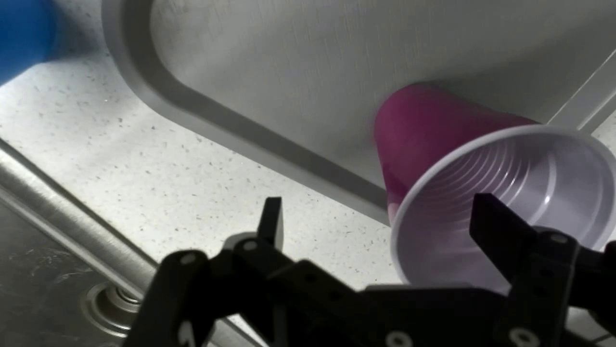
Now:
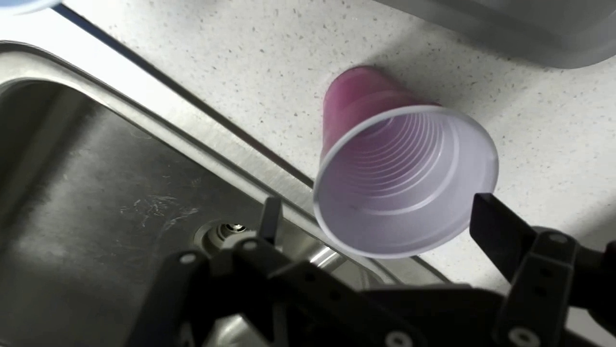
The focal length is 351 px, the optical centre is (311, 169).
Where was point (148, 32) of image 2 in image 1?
[35, 137]
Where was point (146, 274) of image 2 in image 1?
[26, 323]
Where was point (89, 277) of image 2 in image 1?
out of view
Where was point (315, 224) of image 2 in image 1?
hidden
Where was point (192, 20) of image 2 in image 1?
[81, 136]
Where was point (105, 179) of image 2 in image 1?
out of view
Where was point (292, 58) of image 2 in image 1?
[178, 183]
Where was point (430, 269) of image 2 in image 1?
out of view
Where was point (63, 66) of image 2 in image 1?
out of view
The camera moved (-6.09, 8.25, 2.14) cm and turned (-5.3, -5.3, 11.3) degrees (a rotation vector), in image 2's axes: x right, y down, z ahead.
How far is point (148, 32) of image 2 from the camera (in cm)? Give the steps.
Same point in image 1: (35, 137)
Lens distortion: small
Without the rotation = (35, 137) rotated by (5.3, 5.3, -11.3) degrees = (79, 156)
Disparity in y = 156 - 32 = 124 px
Pixels from centre = 156 - 169 = -13 px
Depth = (focal length · move down - pixels from centre · move ahead) / disparity = (351 · 8.25 - (-13) · 2.14) / 124 = (2895.75 - (-27.82)) / 124 = 2923.57 / 124 = 23.6 cm
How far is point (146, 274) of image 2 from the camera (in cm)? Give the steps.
Same point in image 1: (26, 323)
Lens distortion: small
Without the rotation = (26, 323) rotated by (5.3, 5.3, -11.3) degrees = (114, 322)
Disparity in y = 322 - 274 = 48 px
Pixels from centre = 322 - 169 = 153 px
Depth = (focal length · move down - pixels from centre · move ahead) / disparity = (351 · 8.25 - 153 · 2.14) / 48 = (2895.75 - 327.42) / 48 = 2568.33 / 48 = 53.5 cm
